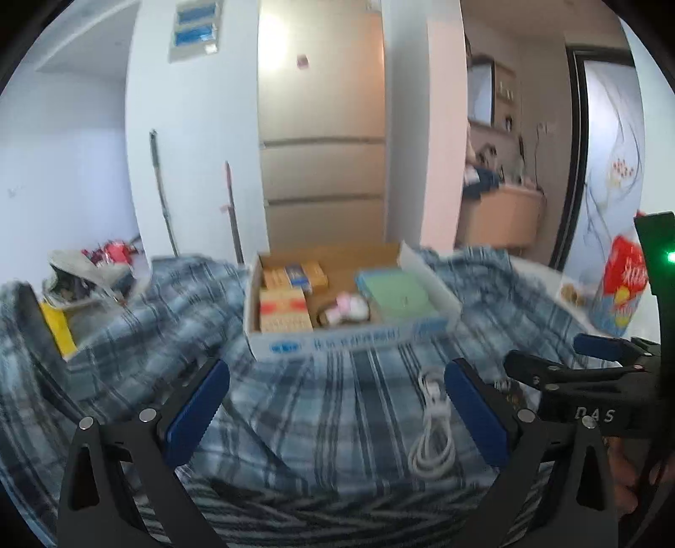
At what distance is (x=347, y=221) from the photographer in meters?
1.095

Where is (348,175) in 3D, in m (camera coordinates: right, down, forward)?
(0.045, -0.446, 1.000)

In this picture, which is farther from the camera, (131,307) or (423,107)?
(423,107)

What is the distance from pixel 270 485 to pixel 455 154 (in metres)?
1.405

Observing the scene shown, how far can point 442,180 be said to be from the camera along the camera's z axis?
115.8cm

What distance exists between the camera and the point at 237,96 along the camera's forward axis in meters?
1.096

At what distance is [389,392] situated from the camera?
223 millimetres

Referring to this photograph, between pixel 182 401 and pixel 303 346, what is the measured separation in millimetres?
184

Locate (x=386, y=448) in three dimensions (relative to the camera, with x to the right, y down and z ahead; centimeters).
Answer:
(3.9, 12.9, 17.2)

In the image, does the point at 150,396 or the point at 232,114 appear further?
the point at 232,114

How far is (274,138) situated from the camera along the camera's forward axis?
86.5cm

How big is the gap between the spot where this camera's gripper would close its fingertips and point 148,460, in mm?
103

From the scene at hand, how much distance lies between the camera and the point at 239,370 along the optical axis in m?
0.237

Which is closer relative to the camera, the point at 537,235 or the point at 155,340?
the point at 155,340

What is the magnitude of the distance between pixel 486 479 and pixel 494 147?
1.838 m

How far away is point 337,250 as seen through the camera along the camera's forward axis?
40.2cm

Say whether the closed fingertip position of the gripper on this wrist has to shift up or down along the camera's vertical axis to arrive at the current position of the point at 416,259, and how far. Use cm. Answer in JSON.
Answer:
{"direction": "up", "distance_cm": 7.1}

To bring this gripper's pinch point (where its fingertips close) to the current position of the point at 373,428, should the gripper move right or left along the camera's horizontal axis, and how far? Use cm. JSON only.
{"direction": "right", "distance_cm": 3.1}

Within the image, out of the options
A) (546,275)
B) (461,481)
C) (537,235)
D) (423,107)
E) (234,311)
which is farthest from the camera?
(537,235)

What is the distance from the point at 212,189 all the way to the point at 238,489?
5.106 ft

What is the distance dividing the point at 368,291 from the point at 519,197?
5.076ft

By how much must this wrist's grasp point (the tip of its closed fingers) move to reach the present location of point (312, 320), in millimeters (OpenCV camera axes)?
(-29, 9, 179)

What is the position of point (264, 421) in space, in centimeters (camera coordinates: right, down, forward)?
(-5.9, 11.1, 18.3)

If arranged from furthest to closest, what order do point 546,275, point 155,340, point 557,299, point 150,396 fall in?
point 546,275, point 557,299, point 155,340, point 150,396

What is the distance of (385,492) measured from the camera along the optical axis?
0.413 ft

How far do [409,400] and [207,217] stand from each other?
5.135 feet

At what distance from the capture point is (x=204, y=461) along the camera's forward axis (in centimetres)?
15.0
